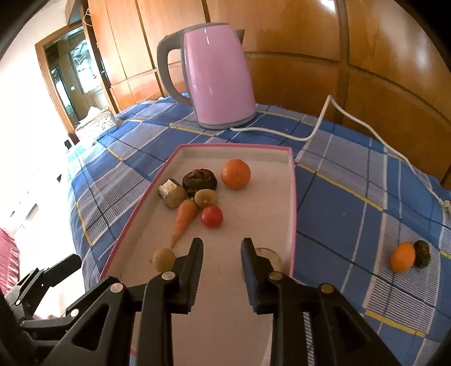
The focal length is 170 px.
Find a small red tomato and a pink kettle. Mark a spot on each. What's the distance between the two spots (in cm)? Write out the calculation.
Small red tomato: pixel (212, 218), depth ~ 18.8 cm
Pink kettle: pixel (216, 77), depth ~ 27.5 cm
Offset across the image ~ 25.3 cm
Depth offset = 27.5 - 18.8 = 8.7 cm
Distance = sqrt(offset across the image**2 + depth offset**2) = sqrt(25.3**2 + 8.7**2) = 26.8 cm
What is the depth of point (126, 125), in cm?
55.5
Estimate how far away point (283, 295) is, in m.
0.062
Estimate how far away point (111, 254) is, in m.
0.161
